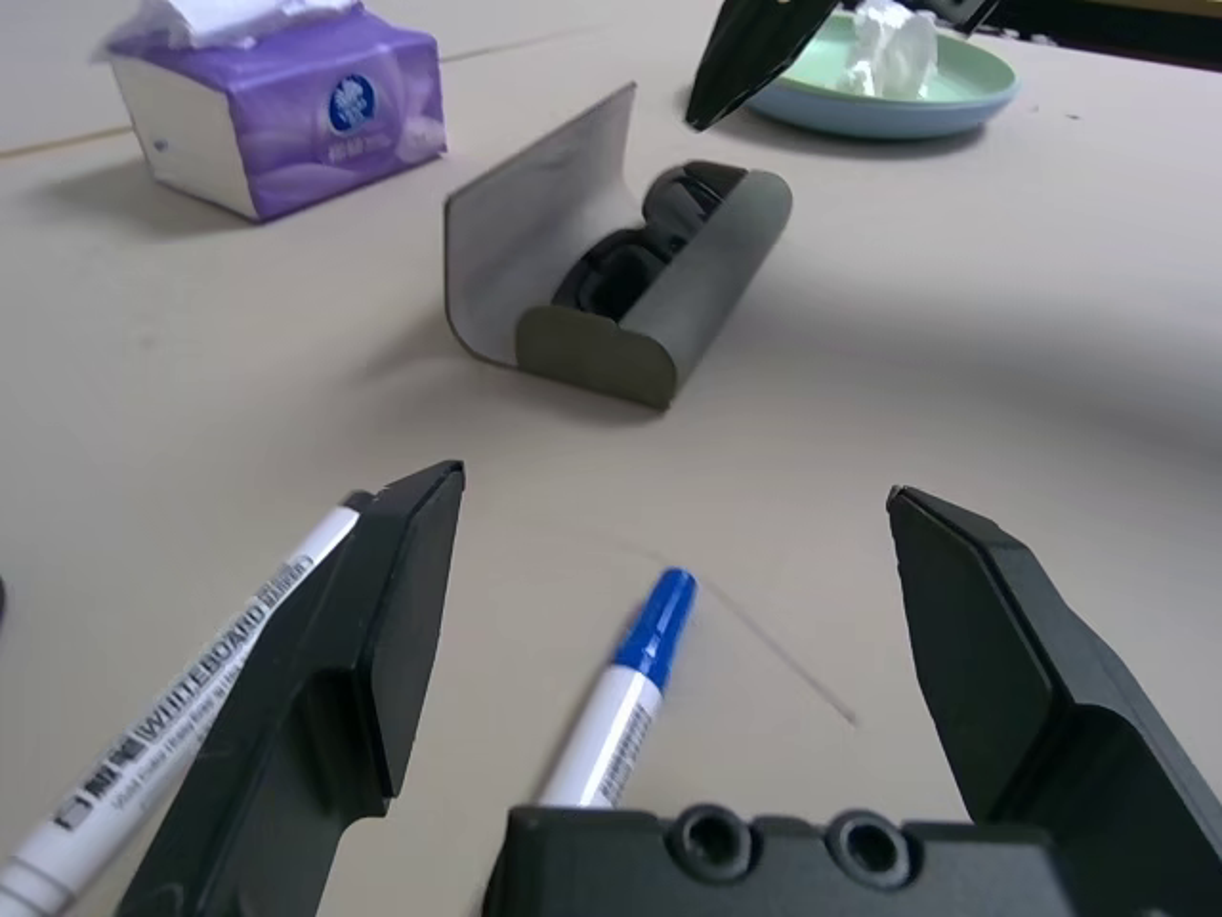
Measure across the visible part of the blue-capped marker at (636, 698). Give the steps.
True span ≈ 1.4 cm
Edges: (597, 680), (658, 708)
Span in the image = √((658 − 597)² + (708 − 680)²) = 67 px
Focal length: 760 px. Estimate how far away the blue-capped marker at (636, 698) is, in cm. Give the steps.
Depth = focal length × true span / span in the image = 760 × 1.4 / 67 = 15.9 cm
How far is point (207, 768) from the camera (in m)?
0.067
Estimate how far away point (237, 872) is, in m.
0.062
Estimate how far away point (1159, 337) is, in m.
0.282
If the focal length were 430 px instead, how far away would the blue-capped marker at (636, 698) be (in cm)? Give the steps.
Depth = focal length × true span / span in the image = 430 × 1.4 / 67 = 9.0 cm
